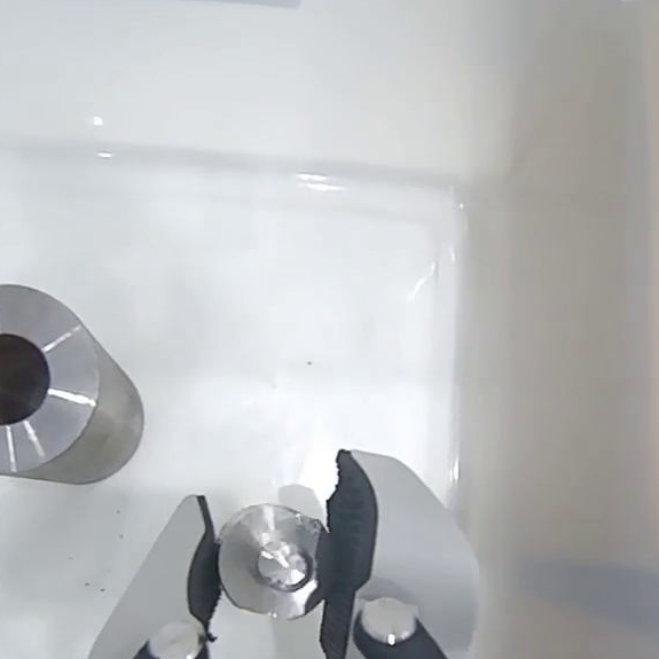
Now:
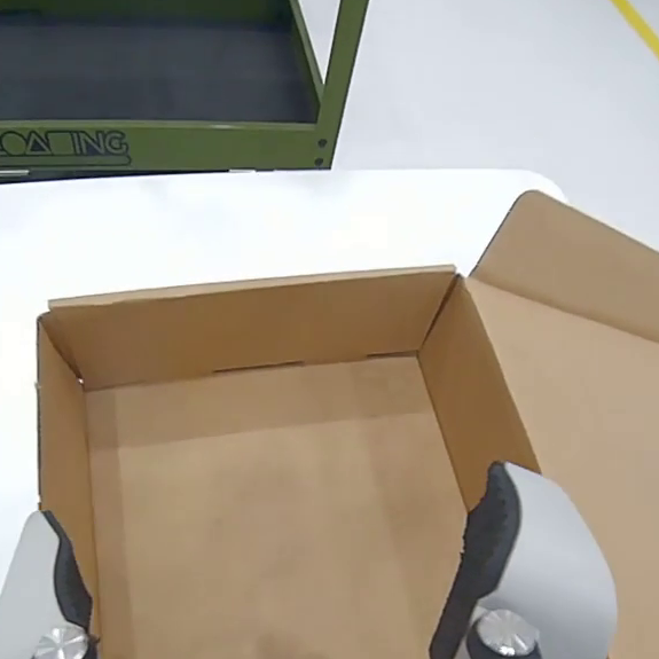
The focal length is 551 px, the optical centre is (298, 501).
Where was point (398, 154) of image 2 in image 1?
out of view
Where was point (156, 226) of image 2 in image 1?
out of view
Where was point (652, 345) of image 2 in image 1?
out of view
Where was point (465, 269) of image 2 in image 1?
out of view
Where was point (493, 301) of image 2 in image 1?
out of view
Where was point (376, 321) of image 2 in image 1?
out of view
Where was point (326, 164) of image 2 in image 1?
out of view
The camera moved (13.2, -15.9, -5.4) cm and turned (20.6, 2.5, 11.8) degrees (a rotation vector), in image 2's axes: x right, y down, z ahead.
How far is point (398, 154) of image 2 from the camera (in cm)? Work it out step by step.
Match in image 1: out of view, so can't triangulate
Estimated depth ≈ 131.9 cm
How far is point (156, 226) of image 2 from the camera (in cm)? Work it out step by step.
Match in image 1: out of view, so can't triangulate
Estimated depth ≈ 36.9 cm
